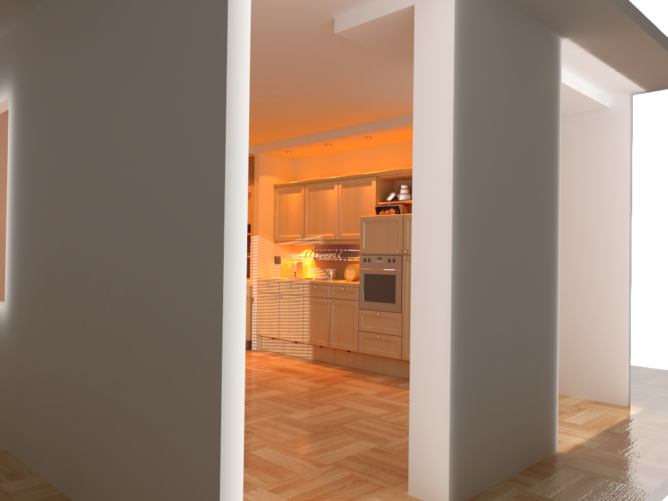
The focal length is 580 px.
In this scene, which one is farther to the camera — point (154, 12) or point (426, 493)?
point (426, 493)

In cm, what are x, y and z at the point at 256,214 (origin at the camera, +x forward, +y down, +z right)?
(766, -47, -102)

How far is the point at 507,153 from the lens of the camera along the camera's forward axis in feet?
10.8

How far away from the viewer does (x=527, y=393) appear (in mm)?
3472

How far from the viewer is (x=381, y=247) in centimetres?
615

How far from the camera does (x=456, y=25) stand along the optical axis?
9.57 feet

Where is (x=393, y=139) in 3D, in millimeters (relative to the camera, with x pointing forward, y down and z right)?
(6603, -1269, 681)

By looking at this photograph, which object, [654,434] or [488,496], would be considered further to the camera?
[654,434]

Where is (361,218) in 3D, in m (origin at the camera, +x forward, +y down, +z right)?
(6.35, -0.35, 0.30)

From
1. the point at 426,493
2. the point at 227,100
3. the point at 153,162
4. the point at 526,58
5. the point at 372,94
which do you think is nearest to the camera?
the point at 227,100

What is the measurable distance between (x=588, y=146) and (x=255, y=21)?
3.27 meters

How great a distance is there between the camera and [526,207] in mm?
3454

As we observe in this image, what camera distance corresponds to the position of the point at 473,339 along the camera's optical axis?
3.04 meters

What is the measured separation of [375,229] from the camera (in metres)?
6.21

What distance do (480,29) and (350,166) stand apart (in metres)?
4.26

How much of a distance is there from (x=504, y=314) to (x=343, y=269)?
164 inches

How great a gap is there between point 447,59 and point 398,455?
7.84 ft

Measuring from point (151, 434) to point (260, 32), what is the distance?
2.60 metres

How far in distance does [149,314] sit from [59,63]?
166 cm

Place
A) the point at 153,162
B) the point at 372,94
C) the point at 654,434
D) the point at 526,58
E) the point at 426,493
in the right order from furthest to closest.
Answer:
the point at 372,94 → the point at 654,434 → the point at 526,58 → the point at 426,493 → the point at 153,162

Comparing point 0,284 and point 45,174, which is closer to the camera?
point 45,174

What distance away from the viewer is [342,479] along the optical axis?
3.26m

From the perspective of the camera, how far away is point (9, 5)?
3.40m
